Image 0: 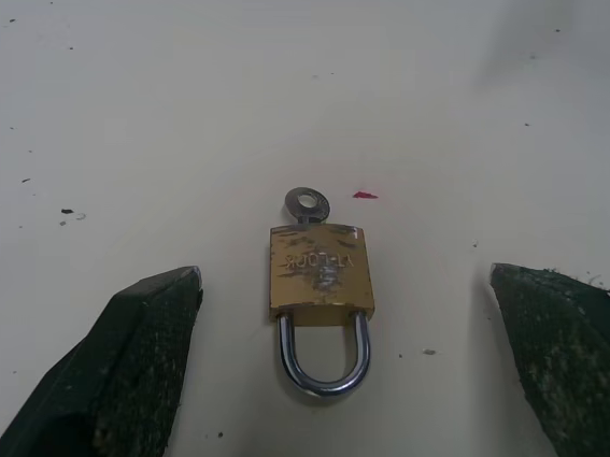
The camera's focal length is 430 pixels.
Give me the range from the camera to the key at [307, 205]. 12.2 cm
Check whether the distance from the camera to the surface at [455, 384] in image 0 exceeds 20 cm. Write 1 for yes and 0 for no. 0
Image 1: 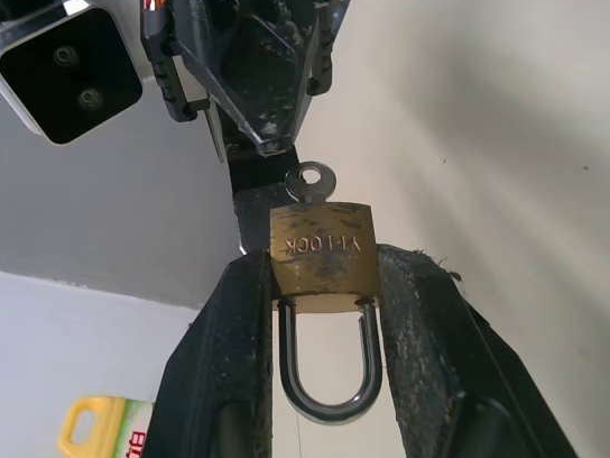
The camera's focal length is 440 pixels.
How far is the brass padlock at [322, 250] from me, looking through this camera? 9.3 cm
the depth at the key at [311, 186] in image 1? 11.7 cm
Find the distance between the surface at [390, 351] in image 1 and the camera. 8.8 cm
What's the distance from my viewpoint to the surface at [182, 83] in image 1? 14.4 cm
